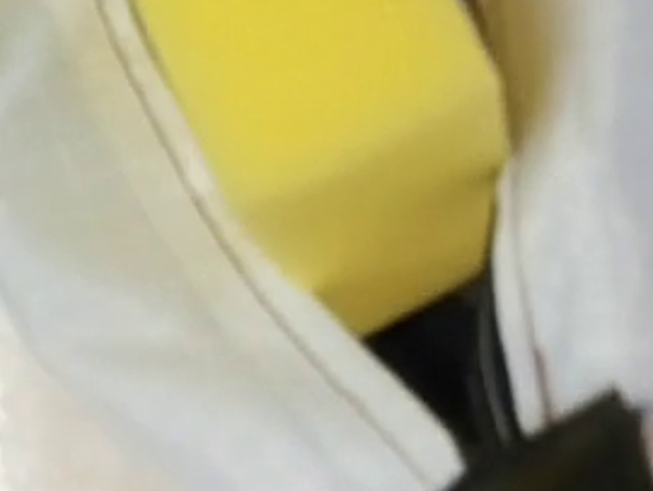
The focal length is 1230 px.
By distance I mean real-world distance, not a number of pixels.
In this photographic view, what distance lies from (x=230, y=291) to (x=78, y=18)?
0.157 ft

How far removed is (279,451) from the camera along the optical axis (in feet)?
0.453

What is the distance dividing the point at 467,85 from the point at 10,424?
15.2 cm

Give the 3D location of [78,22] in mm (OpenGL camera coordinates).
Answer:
(-34, 31, -167)

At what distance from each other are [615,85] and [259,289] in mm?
47

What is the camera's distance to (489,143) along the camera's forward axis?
13.1 cm

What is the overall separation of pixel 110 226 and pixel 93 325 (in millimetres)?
13

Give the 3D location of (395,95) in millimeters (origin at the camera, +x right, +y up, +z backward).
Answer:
(7, 15, -124)

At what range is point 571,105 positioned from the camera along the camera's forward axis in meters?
0.134

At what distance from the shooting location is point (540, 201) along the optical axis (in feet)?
0.435

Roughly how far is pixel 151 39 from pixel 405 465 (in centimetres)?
5.5

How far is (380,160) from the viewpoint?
0.416ft

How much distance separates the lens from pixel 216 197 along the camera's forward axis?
149 millimetres

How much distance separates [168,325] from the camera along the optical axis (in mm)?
150

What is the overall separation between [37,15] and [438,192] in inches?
2.76

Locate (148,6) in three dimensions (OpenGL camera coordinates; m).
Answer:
(-0.020, 0.027, -0.137)

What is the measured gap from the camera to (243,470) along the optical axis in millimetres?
141

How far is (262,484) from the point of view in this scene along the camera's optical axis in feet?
0.455
